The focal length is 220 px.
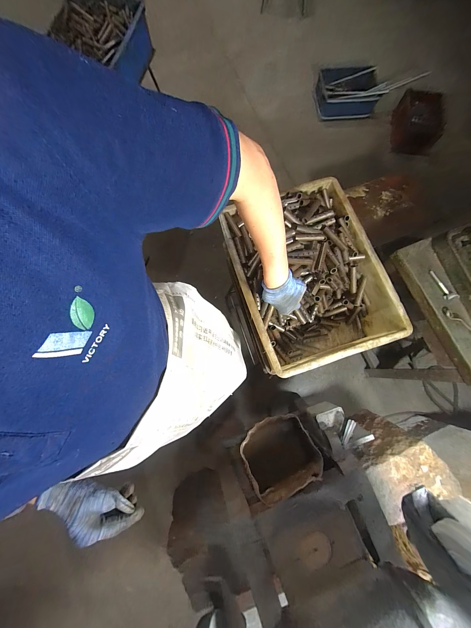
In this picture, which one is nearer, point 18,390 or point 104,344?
point 18,390

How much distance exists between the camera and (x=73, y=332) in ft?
0.523

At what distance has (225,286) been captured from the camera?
1505mm

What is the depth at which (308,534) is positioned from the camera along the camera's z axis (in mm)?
453

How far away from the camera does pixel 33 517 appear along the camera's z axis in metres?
1.480

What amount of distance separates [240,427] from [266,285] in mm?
1007

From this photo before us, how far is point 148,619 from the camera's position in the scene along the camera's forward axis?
1020 millimetres

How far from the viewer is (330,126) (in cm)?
174.8

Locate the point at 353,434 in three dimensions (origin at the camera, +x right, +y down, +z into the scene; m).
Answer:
(0.327, 0.333, 0.611)

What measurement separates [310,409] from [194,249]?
1160mm

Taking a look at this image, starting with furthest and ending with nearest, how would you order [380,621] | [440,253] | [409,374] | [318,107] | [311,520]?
[318,107] → [409,374] → [440,253] → [311,520] → [380,621]

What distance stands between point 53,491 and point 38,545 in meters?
1.775

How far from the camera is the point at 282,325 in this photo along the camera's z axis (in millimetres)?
606

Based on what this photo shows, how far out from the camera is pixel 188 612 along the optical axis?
1.001 meters

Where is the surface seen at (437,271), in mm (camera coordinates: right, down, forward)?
(687, -145, 752)

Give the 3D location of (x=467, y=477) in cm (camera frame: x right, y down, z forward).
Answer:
(77.9, 55.0, 74.1)

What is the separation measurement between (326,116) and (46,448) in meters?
2.453

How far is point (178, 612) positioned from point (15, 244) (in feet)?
5.435

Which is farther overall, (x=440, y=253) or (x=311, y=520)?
(x=440, y=253)

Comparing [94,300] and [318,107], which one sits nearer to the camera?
[94,300]

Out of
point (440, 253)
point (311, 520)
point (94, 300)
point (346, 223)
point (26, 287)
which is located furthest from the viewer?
point (440, 253)

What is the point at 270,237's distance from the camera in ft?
1.094

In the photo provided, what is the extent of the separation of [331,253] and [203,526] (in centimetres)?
82.0
